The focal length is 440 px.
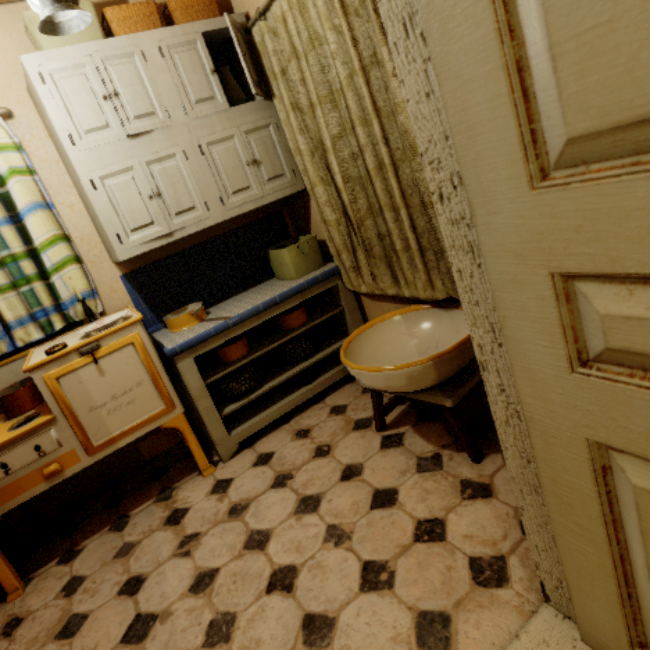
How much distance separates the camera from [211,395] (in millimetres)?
2971

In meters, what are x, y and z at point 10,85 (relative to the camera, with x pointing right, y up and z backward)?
(-1.85, 1.41, -2.46)

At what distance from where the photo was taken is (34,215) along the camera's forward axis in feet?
8.21

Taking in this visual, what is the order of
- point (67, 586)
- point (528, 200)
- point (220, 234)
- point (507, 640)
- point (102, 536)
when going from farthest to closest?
point (220, 234) > point (102, 536) > point (67, 586) > point (507, 640) > point (528, 200)

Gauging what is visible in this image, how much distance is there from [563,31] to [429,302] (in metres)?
1.96

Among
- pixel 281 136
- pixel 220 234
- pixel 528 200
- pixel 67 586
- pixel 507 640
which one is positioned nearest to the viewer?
pixel 528 200

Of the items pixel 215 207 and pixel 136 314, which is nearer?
pixel 136 314

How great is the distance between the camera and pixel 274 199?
288 cm

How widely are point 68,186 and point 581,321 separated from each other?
114 inches

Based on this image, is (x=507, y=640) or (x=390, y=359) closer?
(x=507, y=640)

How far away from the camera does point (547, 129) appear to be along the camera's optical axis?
715 mm

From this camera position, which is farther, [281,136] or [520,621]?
[281,136]

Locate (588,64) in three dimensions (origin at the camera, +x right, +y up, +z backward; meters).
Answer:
(0.36, 0.36, -0.61)

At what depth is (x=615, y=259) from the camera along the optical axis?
71 cm

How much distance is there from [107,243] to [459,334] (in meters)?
2.09

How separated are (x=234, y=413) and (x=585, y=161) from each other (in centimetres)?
271

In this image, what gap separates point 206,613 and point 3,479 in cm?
124

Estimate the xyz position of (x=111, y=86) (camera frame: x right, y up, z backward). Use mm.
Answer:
(-1152, 1288, -2288)

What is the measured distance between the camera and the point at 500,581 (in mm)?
1554

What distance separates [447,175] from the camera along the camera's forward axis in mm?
942

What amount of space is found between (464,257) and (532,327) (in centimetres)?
21

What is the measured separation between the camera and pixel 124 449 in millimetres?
3061

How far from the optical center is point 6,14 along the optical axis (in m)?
2.41
